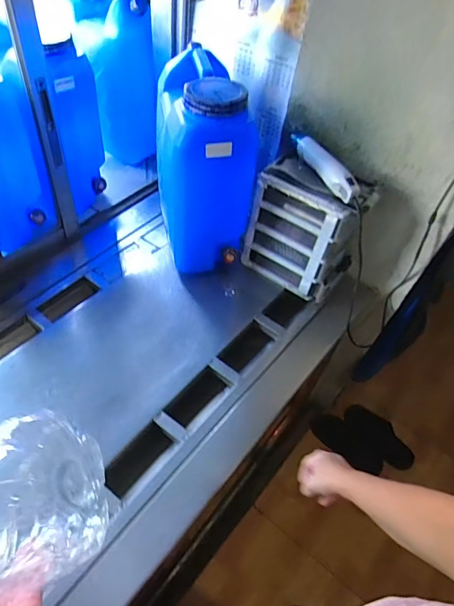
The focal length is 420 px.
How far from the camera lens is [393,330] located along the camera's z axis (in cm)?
125.0

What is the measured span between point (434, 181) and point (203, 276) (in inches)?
22.26

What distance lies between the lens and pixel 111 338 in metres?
0.95

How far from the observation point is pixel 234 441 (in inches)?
32.82

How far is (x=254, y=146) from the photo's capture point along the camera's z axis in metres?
0.90

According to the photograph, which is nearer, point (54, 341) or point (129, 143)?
point (54, 341)

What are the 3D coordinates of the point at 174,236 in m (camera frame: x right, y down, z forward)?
(-0.131, -0.161, 1.040)

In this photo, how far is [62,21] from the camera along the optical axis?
125.8 cm

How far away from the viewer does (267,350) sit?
101.3cm

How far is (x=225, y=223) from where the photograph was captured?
1025 mm

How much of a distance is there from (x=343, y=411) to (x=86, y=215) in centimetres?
122.3

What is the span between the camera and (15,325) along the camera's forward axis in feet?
3.12

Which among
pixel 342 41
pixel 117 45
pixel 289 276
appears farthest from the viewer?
pixel 117 45

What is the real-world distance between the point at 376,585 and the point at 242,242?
3.543ft

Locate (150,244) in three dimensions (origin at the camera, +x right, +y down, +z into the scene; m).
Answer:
(-0.216, -0.159, 1.179)

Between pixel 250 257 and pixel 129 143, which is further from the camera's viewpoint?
pixel 129 143

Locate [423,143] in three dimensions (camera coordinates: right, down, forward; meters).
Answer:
(0.394, -0.317, 0.891)

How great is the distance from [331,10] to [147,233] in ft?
2.17

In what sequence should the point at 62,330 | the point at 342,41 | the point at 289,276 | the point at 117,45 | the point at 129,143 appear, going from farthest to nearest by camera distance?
1. the point at 129,143
2. the point at 117,45
3. the point at 289,276
4. the point at 62,330
5. the point at 342,41

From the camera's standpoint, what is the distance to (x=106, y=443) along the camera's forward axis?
0.76 m

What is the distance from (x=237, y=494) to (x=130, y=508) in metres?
0.78

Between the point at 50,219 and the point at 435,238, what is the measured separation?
0.98 metres
